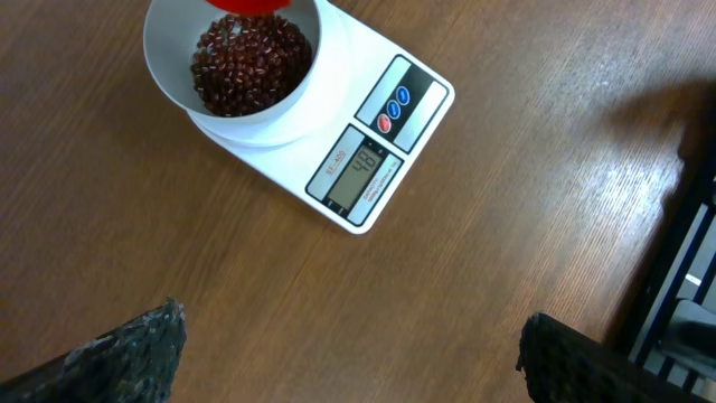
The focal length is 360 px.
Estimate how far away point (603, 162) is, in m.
0.32
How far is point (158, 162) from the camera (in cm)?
32.0
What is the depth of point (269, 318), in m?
0.30
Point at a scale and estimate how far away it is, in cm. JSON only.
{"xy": [337, 150], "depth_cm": 29.8}
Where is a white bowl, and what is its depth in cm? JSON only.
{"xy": [180, 18], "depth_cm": 26.5}
